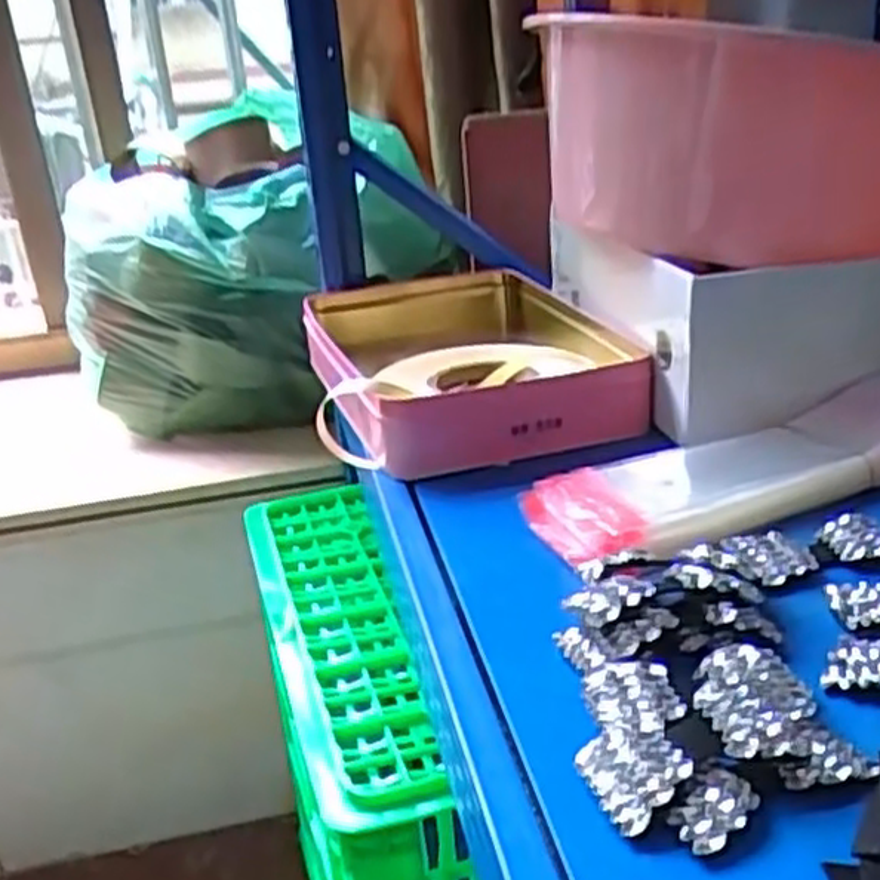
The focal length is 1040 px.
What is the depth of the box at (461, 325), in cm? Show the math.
Edges: (315, 417), (653, 368)
Real size ≈ 27.4 cm
Size in pixels = √((653 − 315)² + (417 − 368)²) = 342 px
Depth = focal length × real size ÷ size in pixels = 1040 × 27.4 ÷ 342 = 83.3 cm
